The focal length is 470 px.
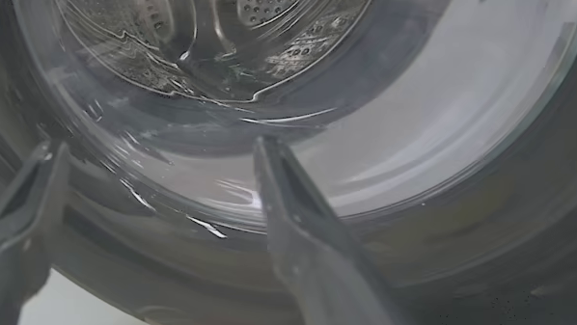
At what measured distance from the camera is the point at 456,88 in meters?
0.43

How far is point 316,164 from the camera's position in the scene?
1.464 feet

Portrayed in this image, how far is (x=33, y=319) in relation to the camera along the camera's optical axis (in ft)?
1.55

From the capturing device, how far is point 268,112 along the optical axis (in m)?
0.43

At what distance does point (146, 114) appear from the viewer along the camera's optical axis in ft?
1.28

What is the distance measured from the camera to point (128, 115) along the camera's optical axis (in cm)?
37.8

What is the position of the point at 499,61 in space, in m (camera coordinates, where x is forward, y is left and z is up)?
(0.422, -0.165, 0.082)

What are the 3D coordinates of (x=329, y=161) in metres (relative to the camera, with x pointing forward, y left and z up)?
(0.451, -0.034, 0.001)

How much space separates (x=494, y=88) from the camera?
42.8cm

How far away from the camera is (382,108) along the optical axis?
436mm

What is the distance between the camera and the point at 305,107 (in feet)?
1.42
